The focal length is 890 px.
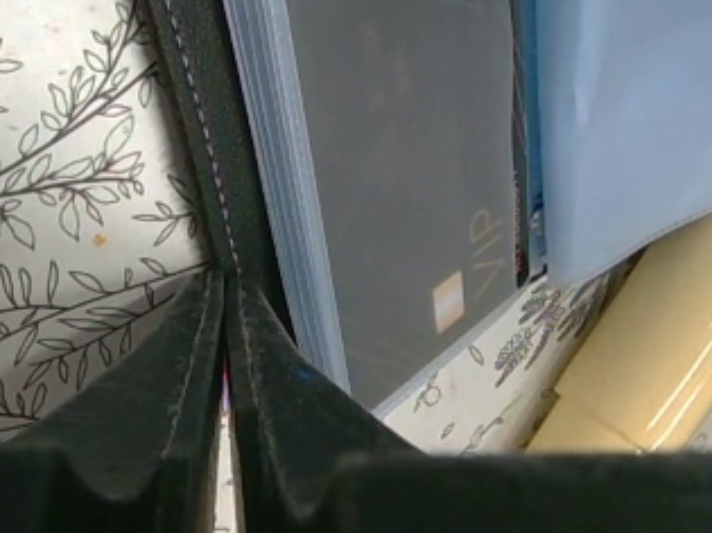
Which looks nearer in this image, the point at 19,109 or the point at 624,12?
the point at 19,109

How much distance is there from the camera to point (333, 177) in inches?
5.59

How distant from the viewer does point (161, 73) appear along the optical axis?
128mm

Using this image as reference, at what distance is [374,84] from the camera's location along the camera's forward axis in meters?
0.141

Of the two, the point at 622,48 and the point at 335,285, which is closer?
the point at 335,285

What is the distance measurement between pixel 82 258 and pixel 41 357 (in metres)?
0.017

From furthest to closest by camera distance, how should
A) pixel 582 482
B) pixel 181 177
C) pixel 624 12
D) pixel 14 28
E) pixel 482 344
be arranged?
pixel 482 344 > pixel 624 12 > pixel 181 177 > pixel 14 28 > pixel 582 482

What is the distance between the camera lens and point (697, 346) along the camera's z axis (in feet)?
0.722

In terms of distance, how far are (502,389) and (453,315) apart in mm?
53

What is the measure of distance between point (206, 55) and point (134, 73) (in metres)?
0.011

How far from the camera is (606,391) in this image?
0.222 meters

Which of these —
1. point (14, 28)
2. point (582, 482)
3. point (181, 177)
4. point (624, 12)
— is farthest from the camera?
point (624, 12)

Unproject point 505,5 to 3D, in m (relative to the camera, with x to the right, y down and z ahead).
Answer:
(0.026, -0.046, 0.157)

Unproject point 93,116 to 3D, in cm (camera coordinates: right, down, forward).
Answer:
(-3.8, -2.2, 12.4)

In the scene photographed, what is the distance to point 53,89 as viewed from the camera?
0.118m

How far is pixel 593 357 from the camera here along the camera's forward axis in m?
0.227

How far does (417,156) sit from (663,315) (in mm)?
96

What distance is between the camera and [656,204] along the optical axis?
206 mm

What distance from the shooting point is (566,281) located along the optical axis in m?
0.202

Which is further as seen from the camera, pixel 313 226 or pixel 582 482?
pixel 313 226

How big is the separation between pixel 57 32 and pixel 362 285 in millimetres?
68

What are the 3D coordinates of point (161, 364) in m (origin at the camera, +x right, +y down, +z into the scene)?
(-0.023, 0.011, 0.102)

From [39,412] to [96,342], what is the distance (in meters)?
0.014
